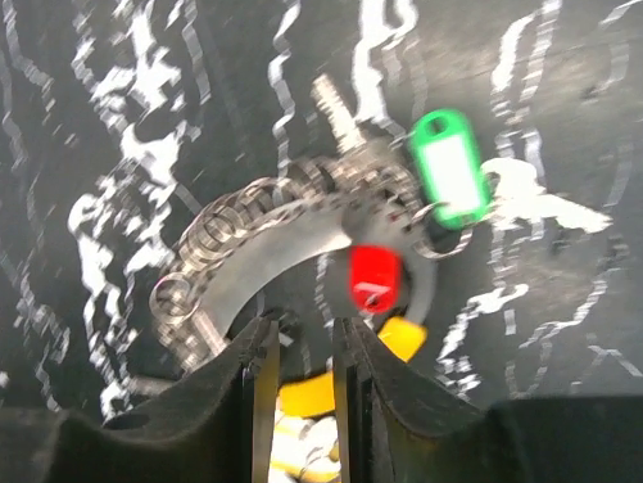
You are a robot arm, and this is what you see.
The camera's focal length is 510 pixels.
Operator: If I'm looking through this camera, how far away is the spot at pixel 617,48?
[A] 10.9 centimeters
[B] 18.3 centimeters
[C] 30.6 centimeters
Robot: B
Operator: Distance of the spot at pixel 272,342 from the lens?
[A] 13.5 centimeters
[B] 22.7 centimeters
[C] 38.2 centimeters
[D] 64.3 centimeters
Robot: A
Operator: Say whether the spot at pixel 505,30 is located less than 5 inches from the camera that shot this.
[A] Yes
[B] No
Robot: B
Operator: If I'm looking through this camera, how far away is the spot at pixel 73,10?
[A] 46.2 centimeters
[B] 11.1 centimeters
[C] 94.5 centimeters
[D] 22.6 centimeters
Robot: D
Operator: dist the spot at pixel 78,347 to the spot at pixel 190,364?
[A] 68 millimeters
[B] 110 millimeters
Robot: A
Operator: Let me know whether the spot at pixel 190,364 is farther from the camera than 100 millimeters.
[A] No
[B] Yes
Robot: B
